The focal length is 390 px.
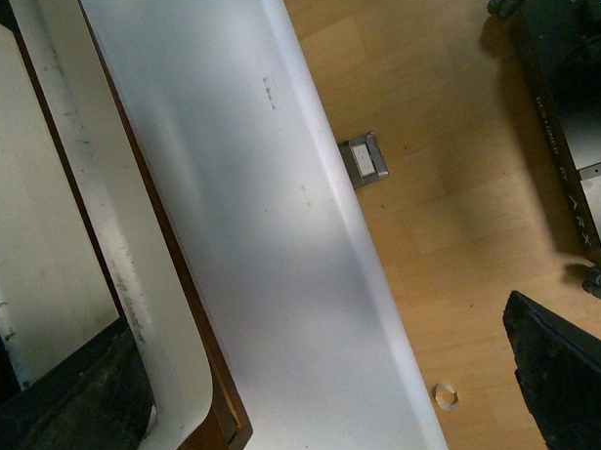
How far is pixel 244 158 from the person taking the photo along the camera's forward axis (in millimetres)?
260

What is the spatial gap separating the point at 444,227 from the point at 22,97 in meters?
1.001

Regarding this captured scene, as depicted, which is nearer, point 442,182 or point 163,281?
point 163,281

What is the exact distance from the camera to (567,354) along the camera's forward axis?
0.076 meters

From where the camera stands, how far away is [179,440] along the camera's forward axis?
0.087 metres

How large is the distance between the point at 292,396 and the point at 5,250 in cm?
22.9

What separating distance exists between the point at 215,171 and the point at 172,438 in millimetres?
199

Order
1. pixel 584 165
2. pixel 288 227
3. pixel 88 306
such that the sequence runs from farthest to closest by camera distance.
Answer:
pixel 584 165, pixel 288 227, pixel 88 306

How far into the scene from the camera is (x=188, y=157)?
27.0cm

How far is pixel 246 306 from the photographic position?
0.883 ft

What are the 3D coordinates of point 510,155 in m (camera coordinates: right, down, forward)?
(0.495, -0.163, 0.916)

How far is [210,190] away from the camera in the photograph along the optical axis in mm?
267

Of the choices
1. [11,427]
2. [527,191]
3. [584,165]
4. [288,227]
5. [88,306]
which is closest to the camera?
[11,427]

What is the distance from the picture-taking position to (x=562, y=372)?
0.077 meters

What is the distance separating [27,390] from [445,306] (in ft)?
3.463

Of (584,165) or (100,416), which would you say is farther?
(584,165)

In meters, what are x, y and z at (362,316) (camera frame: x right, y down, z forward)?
(0.040, 0.060, 0.253)

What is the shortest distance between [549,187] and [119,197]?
39.93 inches

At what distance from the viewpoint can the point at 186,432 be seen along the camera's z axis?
0.089 meters

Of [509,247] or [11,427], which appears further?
[509,247]

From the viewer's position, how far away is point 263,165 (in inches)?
10.16

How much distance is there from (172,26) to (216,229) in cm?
14.4

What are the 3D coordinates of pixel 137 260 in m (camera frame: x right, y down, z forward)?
(-0.037, 0.008, 0.089)
